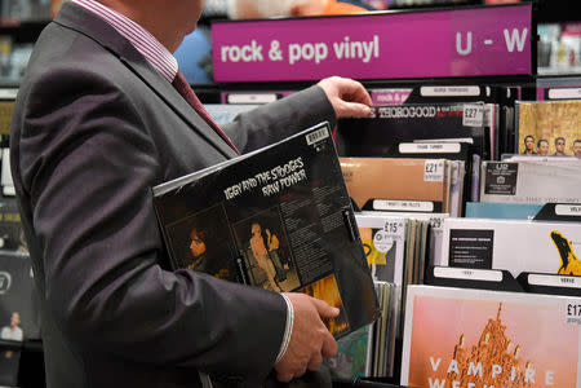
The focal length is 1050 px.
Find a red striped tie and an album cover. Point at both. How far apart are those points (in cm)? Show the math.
Red striped tie: at (199, 106), depth ≈ 177.7 cm
Album cover: at (273, 224), depth ≈ 170.0 cm
Gap in the image plane ≈ 23.2 cm
Depth gap = 177.7 - 170.0 = 7.7 cm
Distance = √(gap in the image plane² + depth gap²) = √(23.2² + 7.7²) = 24.4 cm
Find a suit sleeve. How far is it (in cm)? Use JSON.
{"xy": [124, 239], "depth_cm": 151.1}
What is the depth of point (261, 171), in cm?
167.5
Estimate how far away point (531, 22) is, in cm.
218.3
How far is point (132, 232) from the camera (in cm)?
152.3
